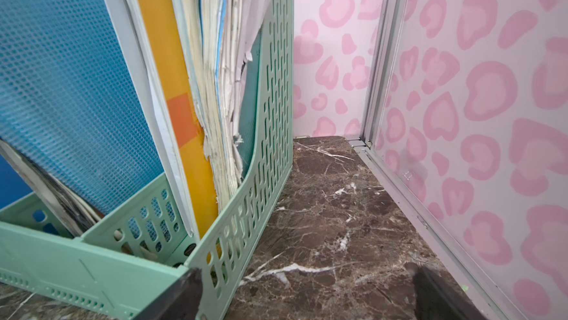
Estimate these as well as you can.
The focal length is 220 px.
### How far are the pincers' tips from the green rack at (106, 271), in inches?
My estimate: 6.1 inches.

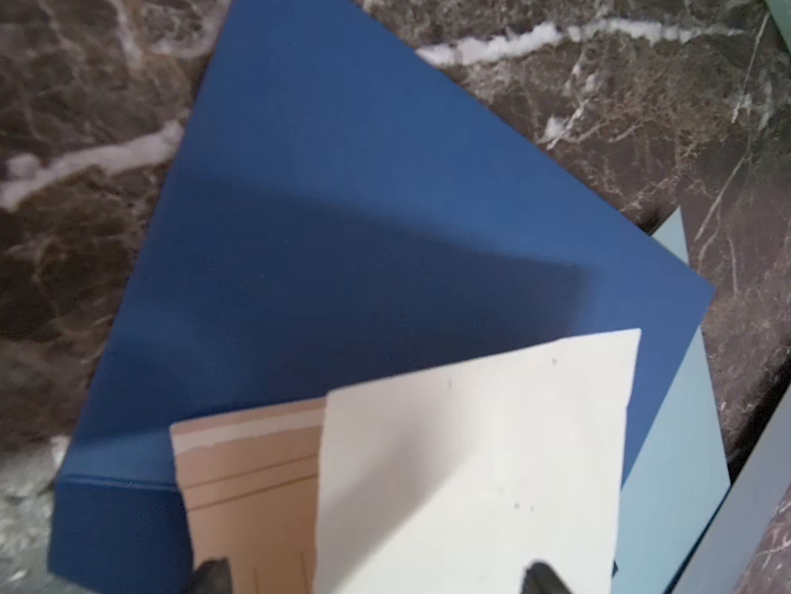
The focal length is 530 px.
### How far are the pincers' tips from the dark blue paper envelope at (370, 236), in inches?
My estimate: 2.9 inches.

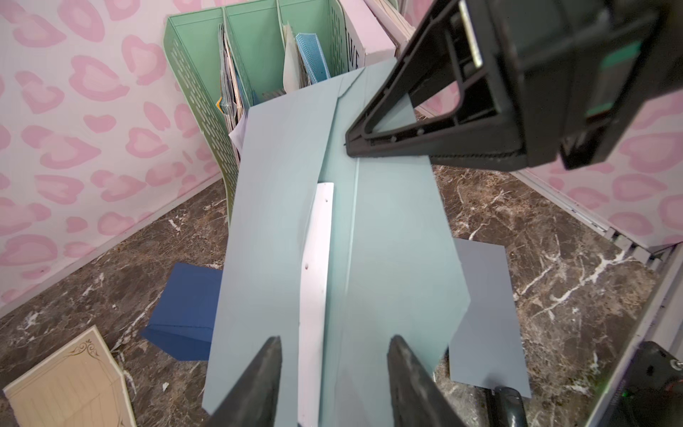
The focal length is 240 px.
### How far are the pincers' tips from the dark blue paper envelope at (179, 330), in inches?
My estimate: 16.7 inches.

